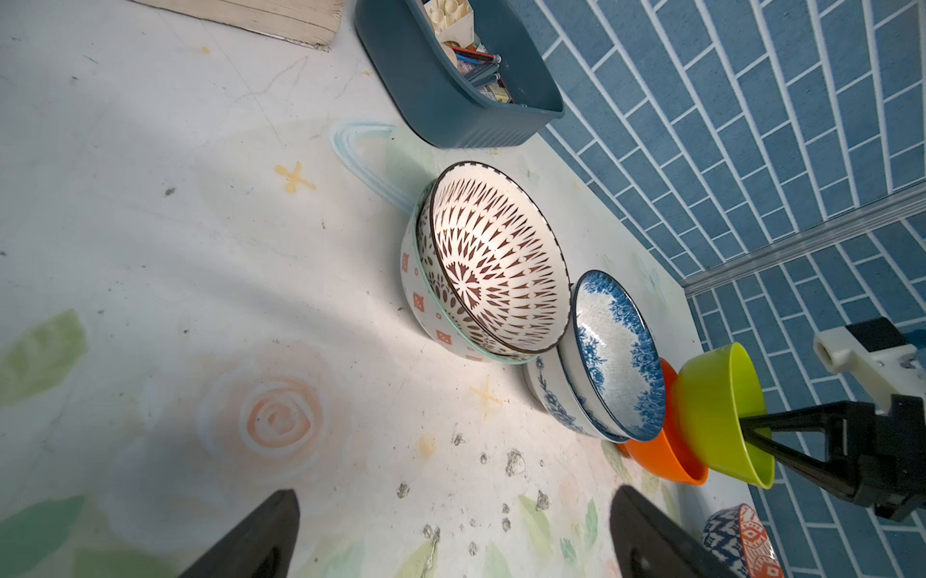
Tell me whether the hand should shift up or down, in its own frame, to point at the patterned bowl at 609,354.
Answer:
down
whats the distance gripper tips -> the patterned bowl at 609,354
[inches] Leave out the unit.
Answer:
9.4
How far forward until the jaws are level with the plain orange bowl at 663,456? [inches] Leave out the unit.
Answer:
5.0
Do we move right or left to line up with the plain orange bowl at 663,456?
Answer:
right
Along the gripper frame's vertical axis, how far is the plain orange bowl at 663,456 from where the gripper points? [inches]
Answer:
5.5 down
